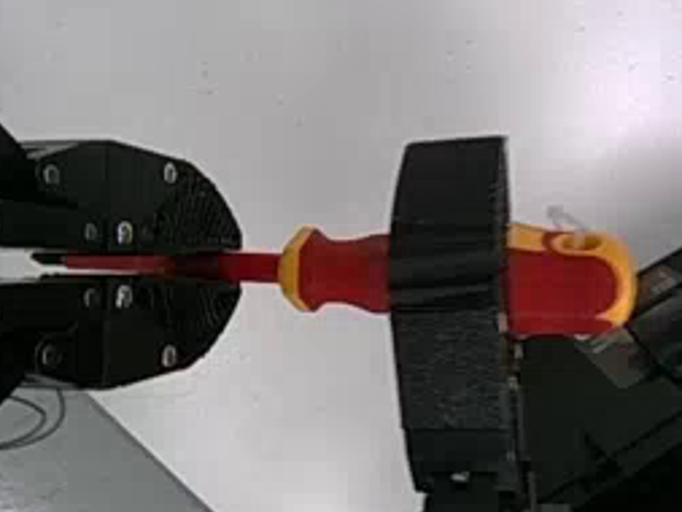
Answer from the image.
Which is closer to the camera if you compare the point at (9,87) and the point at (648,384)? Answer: The point at (9,87).
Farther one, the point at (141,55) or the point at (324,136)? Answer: The point at (324,136).
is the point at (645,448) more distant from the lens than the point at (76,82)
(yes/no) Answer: Yes.
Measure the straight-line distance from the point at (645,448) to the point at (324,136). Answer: 27.6 cm.
